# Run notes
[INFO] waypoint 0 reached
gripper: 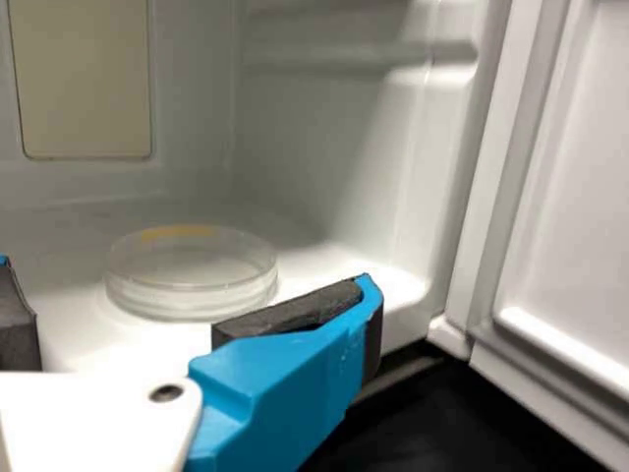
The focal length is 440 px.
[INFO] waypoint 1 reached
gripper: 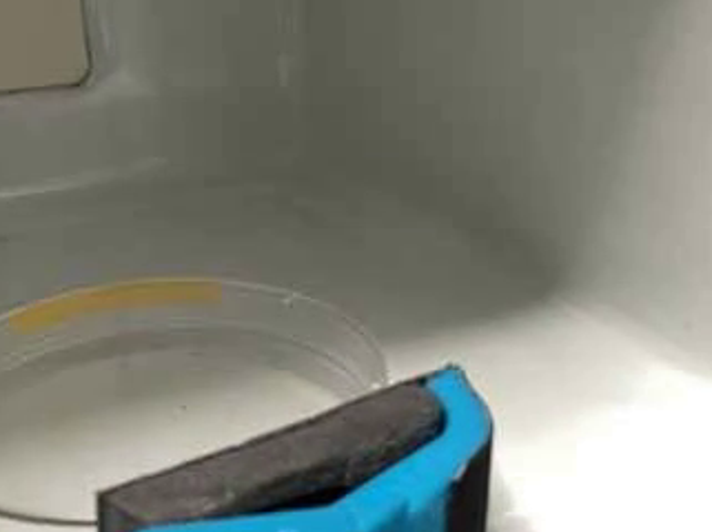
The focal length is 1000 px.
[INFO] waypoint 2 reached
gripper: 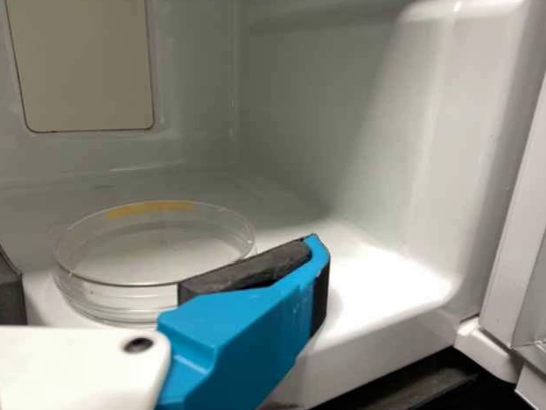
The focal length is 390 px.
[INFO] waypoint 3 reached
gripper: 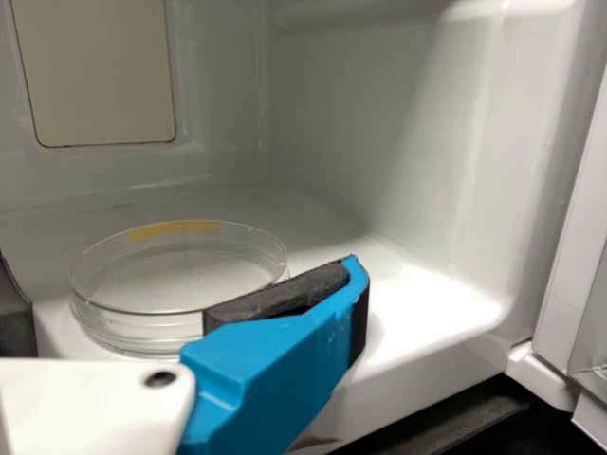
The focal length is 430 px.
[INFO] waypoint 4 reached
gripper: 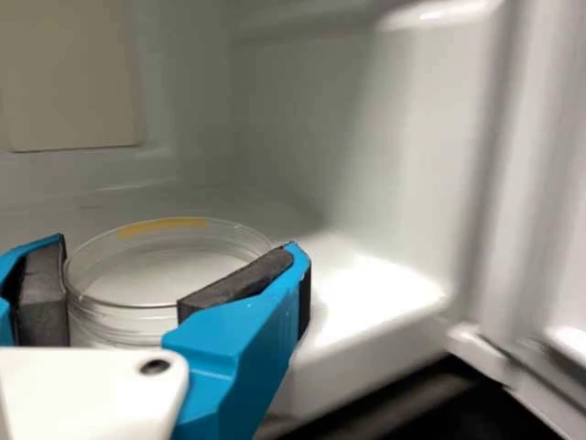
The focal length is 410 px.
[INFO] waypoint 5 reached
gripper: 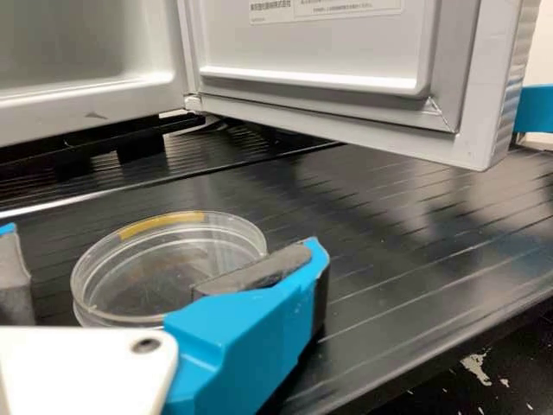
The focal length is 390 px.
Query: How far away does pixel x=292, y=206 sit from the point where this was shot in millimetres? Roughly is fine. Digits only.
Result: 279
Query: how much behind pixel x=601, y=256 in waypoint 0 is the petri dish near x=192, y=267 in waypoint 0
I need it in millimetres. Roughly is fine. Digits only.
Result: 83
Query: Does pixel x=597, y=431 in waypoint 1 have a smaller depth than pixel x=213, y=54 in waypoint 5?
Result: yes
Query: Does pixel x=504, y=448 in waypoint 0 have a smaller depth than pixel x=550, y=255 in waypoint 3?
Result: no
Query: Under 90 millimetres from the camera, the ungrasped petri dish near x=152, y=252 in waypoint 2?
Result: no
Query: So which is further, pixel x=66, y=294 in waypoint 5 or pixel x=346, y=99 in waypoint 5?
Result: pixel x=346, y=99 in waypoint 5
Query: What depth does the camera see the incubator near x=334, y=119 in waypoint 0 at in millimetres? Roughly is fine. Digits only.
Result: 330
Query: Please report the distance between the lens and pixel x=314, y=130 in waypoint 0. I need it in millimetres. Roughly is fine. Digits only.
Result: 353
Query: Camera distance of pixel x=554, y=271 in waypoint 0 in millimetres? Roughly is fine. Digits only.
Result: 218
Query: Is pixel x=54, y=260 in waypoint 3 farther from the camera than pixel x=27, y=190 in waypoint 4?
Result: no
